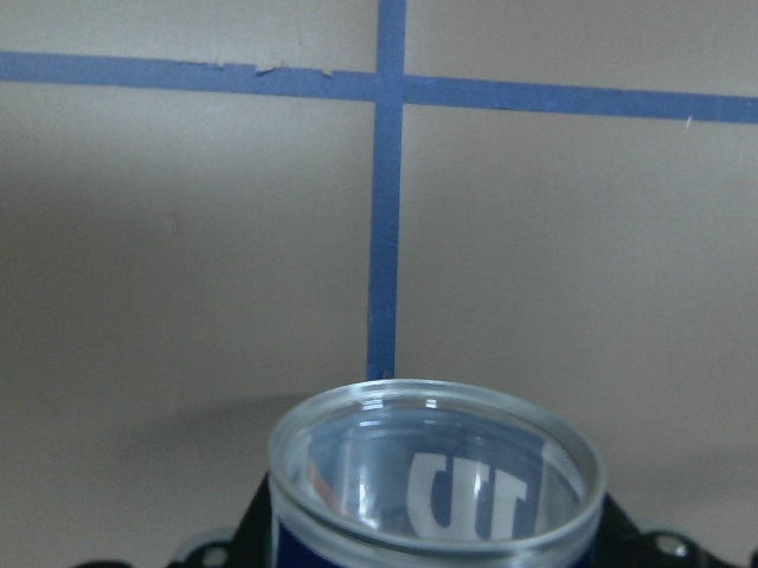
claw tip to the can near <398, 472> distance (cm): 1.3
